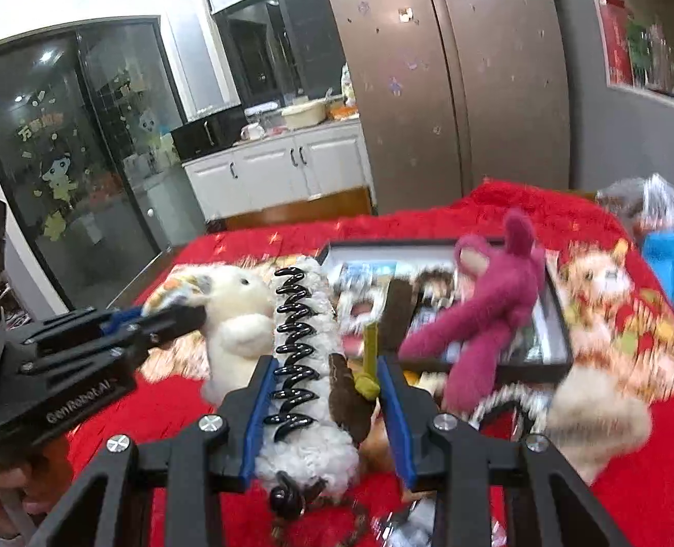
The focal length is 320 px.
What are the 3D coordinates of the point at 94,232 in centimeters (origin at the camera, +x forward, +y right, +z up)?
(147.4, -143.7, 25.3)

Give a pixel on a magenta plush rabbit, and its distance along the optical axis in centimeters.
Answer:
(487, 316), 25.1 centimeters

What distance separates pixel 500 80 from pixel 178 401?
1.35 meters

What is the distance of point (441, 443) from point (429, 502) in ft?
0.60

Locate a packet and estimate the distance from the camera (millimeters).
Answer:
(409, 532), 173 millimeters

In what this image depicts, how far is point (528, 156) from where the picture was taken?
42.17 inches

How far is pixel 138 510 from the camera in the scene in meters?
0.05

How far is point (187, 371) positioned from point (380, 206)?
1202mm

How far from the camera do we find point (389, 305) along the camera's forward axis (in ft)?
1.11

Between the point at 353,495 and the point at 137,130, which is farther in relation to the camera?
the point at 137,130

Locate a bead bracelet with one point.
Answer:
[322,537]

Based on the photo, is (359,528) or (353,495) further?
(353,495)

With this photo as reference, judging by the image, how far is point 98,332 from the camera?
0.15m

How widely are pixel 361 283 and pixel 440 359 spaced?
0.16 meters

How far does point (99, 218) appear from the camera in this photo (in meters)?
1.50

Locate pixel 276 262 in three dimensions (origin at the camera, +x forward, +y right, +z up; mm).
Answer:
(546, -106, 19)

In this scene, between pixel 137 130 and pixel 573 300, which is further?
pixel 137 130

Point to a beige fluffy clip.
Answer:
(595, 419)

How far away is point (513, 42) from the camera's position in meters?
0.81

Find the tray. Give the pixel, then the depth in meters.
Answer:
(559, 326), 0.270 meters

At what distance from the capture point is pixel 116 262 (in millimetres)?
1644

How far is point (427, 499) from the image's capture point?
19.2 cm
